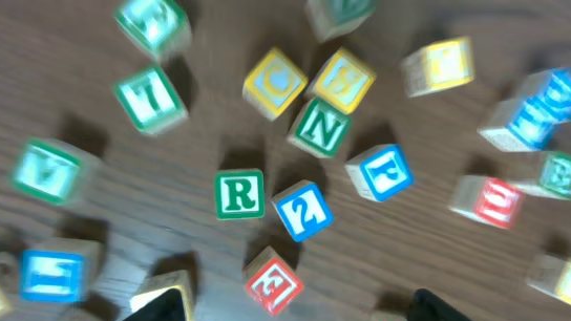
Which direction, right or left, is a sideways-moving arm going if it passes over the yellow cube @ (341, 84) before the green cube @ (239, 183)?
left
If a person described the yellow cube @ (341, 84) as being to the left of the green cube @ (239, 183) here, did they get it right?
no
